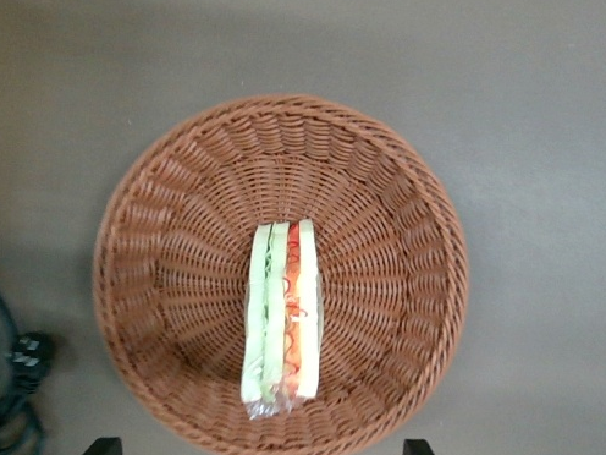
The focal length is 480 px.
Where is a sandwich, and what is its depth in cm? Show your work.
Pixel: (284, 314)
Opposite edges: (244, 317), (321, 321)
Span in the image = √((321 − 244)² + (321 − 317)²) = 77 px
Real span ≈ 5.4 cm
Depth = focal length × real span ÷ span in the image = 480 × 5.4 ÷ 77 = 33.7 cm
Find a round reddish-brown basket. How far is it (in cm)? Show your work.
Pixel: (384, 274)
Opposite edges: (93, 280), (467, 280)
Span in the image = 467 − 93 = 374 px
Real span ≈ 29.1 cm
Depth = focal length × real span ÷ span in the image = 480 × 29.1 ÷ 374 = 37.3 cm
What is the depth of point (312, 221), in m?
0.385
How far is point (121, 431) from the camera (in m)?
0.448
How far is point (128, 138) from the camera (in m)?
0.407
